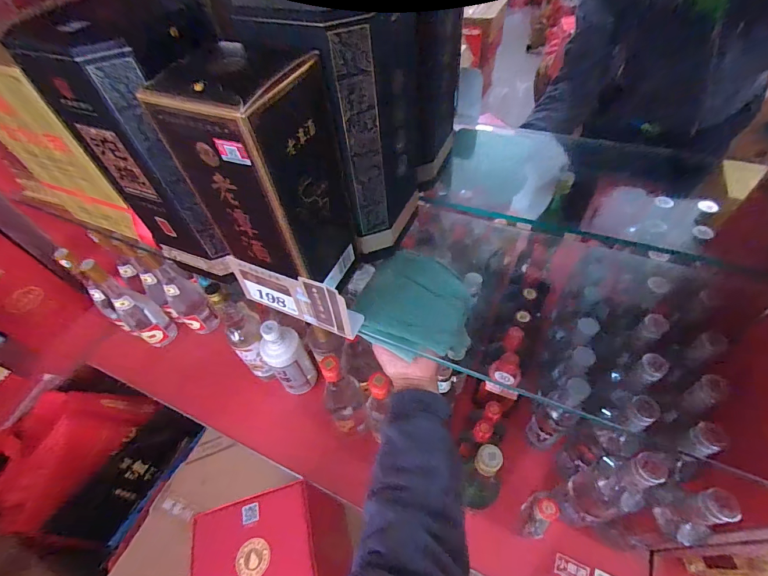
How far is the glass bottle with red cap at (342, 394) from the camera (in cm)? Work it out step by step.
Endpoints: (334, 356), (345, 432)
Actual size: about 13.3 cm
Apparent size = sqrt((345 - 334)^2 + (432 - 356)^2) = 77 px
Focal length: about 370 px
Distance = focal length * actual size / apparent size = 370 * 13.3 / 77 = 63.9 cm
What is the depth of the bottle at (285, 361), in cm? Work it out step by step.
Endpoints: (264, 321), (308, 391)
Actual size: about 16.0 cm
Apparent size = sqrt((308 - 264)^2 + (391 - 321)^2) = 83 px
Distance = focal length * actual size / apparent size = 370 * 16.0 / 83 = 71.3 cm
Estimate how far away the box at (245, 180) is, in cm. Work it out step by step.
Endpoints: (196, 51), (335, 288)
Actual size: about 27.6 cm
Apparent size = sqrt((335 - 196)^2 + (288 - 51)^2) = 275 px
Distance = focal length * actual size / apparent size = 370 * 27.6 / 275 = 37.1 cm
